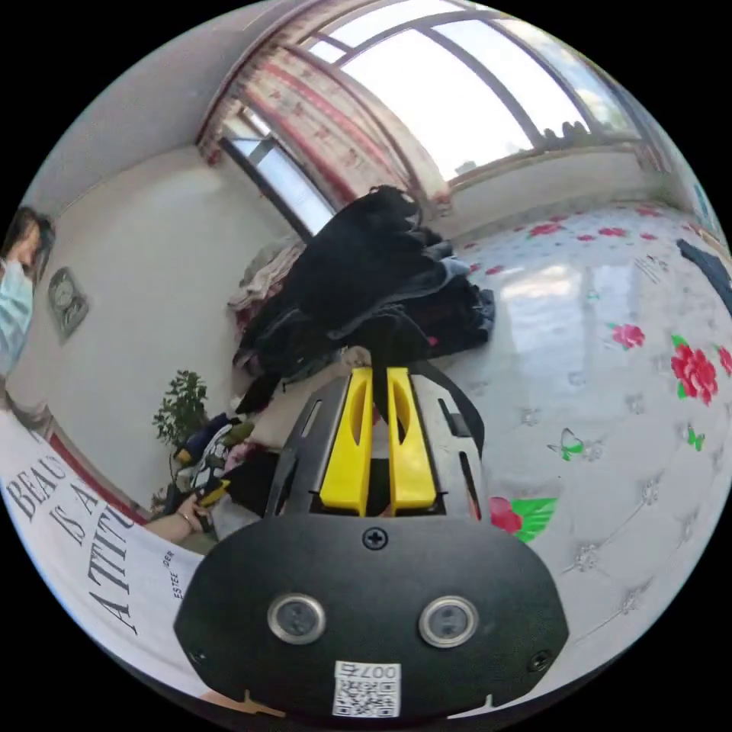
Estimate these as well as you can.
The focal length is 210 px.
Estimate depth: point 305,438. A rough figure will do.
Answer: Point 305,438 lies at roughly 8 centimetres from the camera.
Camera distance of point 255,202? A rough figure will do.
Answer: Point 255,202 sits 139 centimetres from the camera.
What distance is there between point 274,216 and point 248,444? A rough figure will do.
Answer: The Euclidean distance from point 274,216 to point 248,444 measures 196 centimetres.
At what distance from the camera does point 329,444 appear? A rough figure will do.
Answer: The camera is separated from point 329,444 by 8 centimetres.
Depth comparison between point 248,444 and point 274,216: which is farther?
Answer: Comparing point 248,444 with point 274,216, the object at greater depth is point 274,216.
